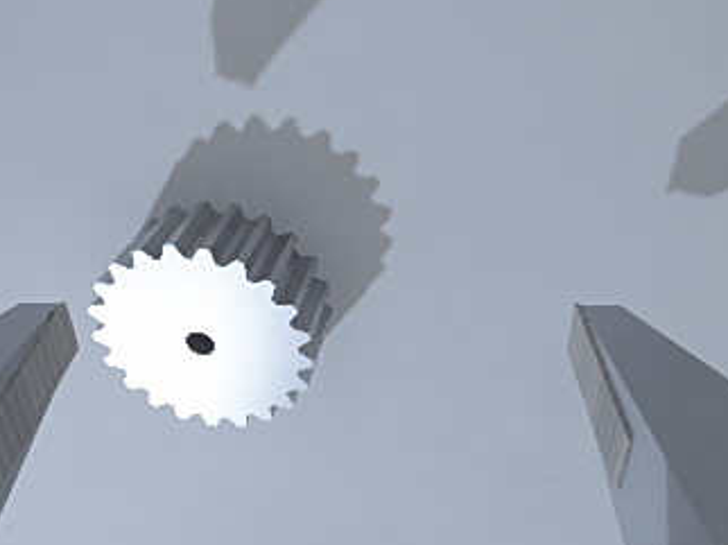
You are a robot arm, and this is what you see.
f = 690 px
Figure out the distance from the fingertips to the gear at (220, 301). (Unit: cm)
2.3 centimeters
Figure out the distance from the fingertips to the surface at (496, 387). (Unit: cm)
5.2 centimeters
